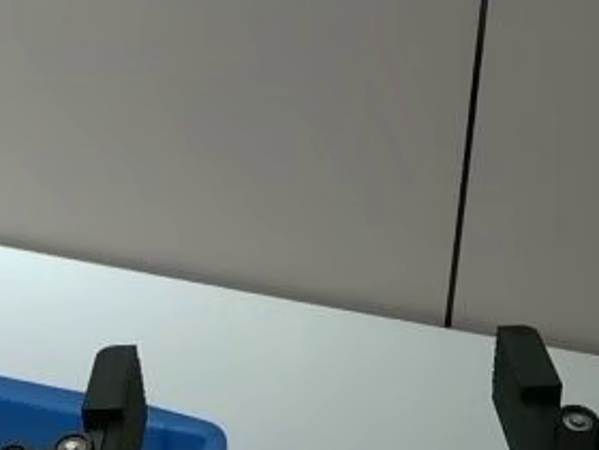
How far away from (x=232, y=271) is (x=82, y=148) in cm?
13.6

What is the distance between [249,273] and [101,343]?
115mm

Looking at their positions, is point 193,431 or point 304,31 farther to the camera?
point 304,31

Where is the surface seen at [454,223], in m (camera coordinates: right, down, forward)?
(0.099, -0.001, 0.544)

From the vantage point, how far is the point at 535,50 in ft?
1.579

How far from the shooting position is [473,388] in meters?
0.518

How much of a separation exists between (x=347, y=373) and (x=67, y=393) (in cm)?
19.1

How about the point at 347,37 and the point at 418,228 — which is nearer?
the point at 347,37

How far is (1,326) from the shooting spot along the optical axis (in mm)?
554

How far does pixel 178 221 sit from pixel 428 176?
0.595ft

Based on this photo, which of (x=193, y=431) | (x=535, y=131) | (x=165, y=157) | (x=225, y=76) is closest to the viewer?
(x=193, y=431)

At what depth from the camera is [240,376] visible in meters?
0.521

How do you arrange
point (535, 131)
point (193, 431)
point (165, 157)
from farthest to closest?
point (165, 157) → point (535, 131) → point (193, 431)

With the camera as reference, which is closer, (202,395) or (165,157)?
(202,395)

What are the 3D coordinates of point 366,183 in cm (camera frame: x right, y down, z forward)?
(4.4, -2.8, 54.6)

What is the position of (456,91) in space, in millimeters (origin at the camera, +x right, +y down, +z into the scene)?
(95, -81, 504)

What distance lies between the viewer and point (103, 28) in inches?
21.44

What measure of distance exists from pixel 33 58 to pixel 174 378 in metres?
0.237

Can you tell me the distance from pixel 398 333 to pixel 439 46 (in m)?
0.190

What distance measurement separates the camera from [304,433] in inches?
18.94

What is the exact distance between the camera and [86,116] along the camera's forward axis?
57.9 cm

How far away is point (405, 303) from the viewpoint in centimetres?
58.0

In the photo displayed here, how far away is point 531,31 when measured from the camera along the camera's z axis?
47.7 centimetres
